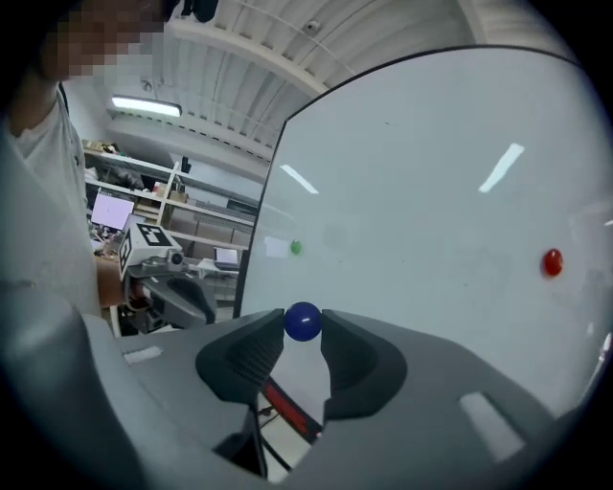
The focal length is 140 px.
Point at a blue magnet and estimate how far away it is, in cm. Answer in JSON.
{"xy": [302, 322], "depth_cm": 8.7}
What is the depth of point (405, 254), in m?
0.168
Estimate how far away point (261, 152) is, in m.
2.138
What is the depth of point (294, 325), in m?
0.087
